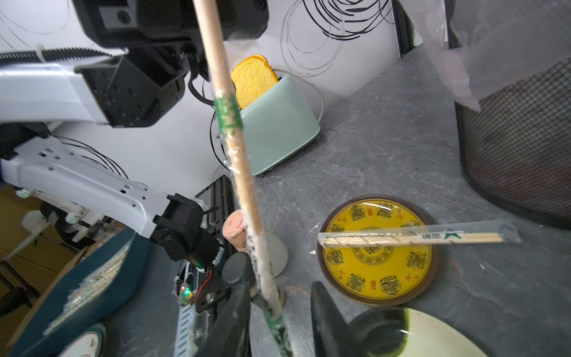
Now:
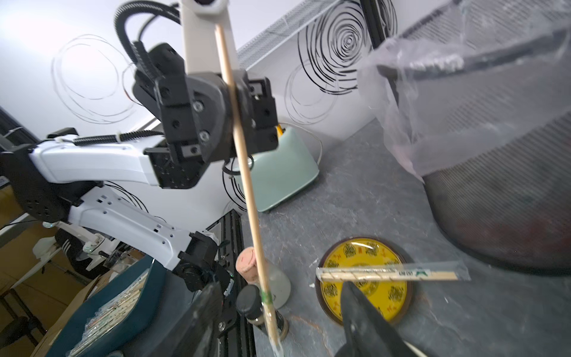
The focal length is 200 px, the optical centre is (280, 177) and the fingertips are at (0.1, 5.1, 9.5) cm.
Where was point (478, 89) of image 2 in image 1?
out of view
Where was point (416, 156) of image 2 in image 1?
[480, 64]
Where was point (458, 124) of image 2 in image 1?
out of view
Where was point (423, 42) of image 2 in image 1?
out of view
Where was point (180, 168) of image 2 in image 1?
[129, 91]
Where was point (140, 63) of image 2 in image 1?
out of view
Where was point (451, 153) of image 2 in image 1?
[545, 45]
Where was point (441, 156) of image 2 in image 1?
[525, 55]
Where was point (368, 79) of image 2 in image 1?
out of view
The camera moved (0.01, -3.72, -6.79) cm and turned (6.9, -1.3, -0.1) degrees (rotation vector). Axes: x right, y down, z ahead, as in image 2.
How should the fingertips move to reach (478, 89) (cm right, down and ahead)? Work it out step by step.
In image 1: out of view, so can't triangulate
Estimated depth ≈ 14.1 cm
Right of the camera ≈ 14.1 cm
Down from the camera ≈ -5.9 cm
From the fingertips = (right, down, depth) - fingertips = (14.1, -5.9, 14.1) - (0.1, 5.1, 9.5) = (14.0, -11.0, 4.6) cm
Would the fingertips close on that exact spot? no
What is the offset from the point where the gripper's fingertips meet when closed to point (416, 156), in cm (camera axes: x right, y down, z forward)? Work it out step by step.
In image 1: (480, 64)
Lens distortion: small
Without the rotation = (480, 64) rotated by (-6.9, 1.3, 0.1) degrees = (477, 92)
Parallax in y = 92 - 156 = -64 px
Pixels from centre = 92 - 177 = -85 px
Depth = (focal length · move down - pixels from centre · move ahead) / parallax = (200 · (-3.72) - (-85) · (-6.79)) / (-64) = (-744 - 577.15) / (-64) = -1321.15 / (-64) = 20.6 cm
Right of the camera ≈ 14.2 cm
Down from the camera ≈ -2.0 cm
From the fingertips = (right, down, depth) - fingertips = (14.2, -2.0, 20.6) - (0.1, 5.1, 9.5) = (14.1, -7.1, 11.1) cm
Would the fingertips close on that exact spot? no
